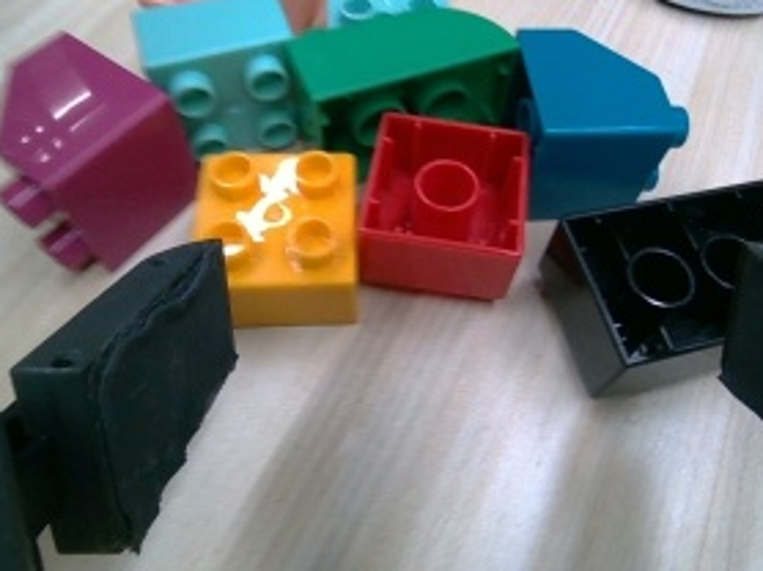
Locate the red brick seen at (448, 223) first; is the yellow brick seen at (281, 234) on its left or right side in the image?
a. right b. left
b
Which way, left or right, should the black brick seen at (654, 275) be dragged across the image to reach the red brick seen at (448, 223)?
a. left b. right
a
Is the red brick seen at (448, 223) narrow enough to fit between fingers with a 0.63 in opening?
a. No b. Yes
a
